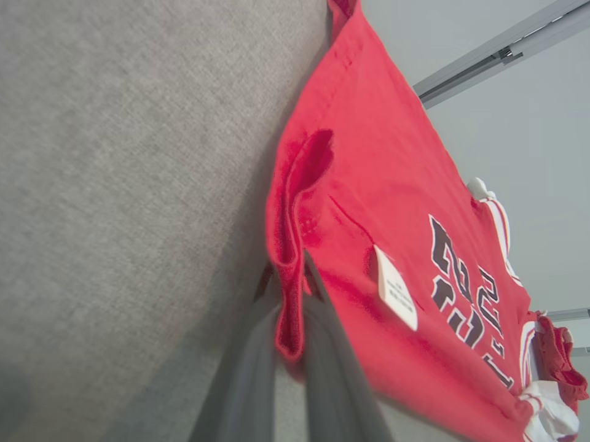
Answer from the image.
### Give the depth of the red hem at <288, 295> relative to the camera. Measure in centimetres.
The red hem at <288, 295> sits about 8.5 centimetres away.

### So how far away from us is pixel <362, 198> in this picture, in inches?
Close to 6.2 inches.

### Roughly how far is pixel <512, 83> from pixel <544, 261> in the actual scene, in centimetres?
roughly 62.6 centimetres

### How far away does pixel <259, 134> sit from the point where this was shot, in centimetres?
12.2 centimetres.

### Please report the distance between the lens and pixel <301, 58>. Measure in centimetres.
Approximately 16.1 centimetres.

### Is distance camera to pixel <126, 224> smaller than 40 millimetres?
Nope

